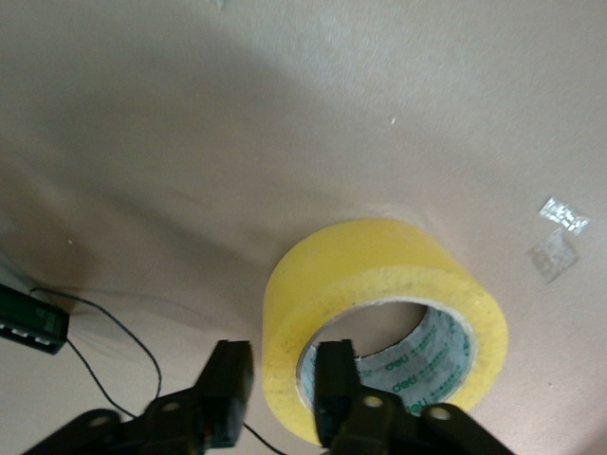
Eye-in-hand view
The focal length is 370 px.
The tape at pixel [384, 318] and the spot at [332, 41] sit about 14.4 centimetres from each other.
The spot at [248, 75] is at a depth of 15.6 centimetres.
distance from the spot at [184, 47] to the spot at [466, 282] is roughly 14.7 centimetres
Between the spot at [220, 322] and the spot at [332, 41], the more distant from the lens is the spot at [220, 322].
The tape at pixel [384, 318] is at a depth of 20.9 centimetres.
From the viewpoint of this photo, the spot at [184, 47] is 14.9 centimetres away.
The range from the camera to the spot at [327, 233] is 18.0 centimetres.
